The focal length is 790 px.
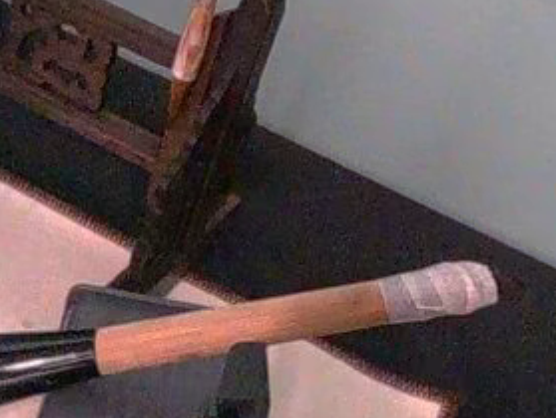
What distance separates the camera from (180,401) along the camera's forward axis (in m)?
0.247

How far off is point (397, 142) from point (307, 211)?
0.078m

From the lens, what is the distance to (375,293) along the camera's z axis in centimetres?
23.0

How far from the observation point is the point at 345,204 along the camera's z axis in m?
0.451

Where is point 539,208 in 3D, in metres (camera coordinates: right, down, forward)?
(0.155, 0.000, 0.455)

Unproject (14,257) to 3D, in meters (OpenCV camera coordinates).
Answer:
(-0.106, 0.019, 0.344)

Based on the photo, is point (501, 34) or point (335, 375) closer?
point (335, 375)

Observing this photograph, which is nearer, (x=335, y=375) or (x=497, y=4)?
(x=335, y=375)

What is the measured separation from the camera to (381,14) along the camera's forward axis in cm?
44.0

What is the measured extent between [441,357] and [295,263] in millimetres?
84

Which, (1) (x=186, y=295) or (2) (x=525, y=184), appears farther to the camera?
(2) (x=525, y=184)

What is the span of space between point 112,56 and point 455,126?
21.4 cm

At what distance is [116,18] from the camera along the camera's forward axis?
12.41 inches

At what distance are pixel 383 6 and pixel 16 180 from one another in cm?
21.3

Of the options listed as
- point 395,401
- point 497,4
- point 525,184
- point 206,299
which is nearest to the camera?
point 395,401

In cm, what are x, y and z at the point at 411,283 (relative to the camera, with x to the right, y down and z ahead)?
(3.9, 2.2, 23.1)

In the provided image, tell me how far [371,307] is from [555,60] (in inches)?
9.74

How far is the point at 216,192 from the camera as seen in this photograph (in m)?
0.345

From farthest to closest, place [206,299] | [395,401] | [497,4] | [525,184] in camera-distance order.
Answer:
[525,184], [497,4], [206,299], [395,401]

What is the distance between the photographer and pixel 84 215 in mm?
375

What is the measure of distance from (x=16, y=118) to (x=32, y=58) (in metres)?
0.087

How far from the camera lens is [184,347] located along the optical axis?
8.70 inches

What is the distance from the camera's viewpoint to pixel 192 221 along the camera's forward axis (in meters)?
0.337
